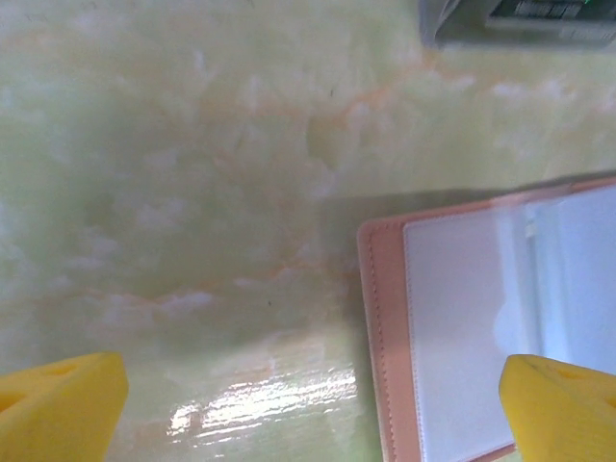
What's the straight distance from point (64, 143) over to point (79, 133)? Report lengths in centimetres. Approx. 0.6 cm.
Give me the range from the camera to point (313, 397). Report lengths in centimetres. Approx. 14.1 cm.
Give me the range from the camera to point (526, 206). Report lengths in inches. Approx. 6.0 in.
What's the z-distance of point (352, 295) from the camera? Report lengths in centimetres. Approx. 14.4 cm.
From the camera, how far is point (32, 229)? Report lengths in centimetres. Approx. 11.8 cm.
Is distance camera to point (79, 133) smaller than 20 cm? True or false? True.
